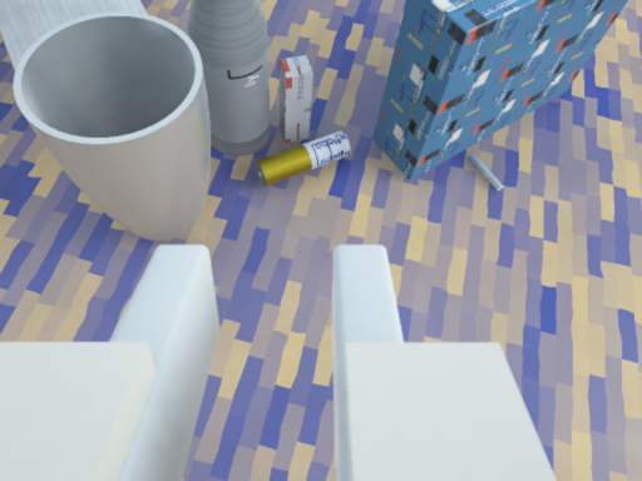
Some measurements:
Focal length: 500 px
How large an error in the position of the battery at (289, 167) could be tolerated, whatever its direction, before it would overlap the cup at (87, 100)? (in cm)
4
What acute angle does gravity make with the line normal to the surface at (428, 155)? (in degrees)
90
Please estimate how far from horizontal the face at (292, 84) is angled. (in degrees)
90
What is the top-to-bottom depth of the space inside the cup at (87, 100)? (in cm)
11
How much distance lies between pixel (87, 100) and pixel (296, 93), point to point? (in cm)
12
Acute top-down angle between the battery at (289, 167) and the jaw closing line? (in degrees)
27
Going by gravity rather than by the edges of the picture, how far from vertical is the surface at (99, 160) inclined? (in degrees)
1
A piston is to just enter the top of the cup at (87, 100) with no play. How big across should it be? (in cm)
8
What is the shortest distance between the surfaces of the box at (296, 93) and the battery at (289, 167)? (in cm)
1
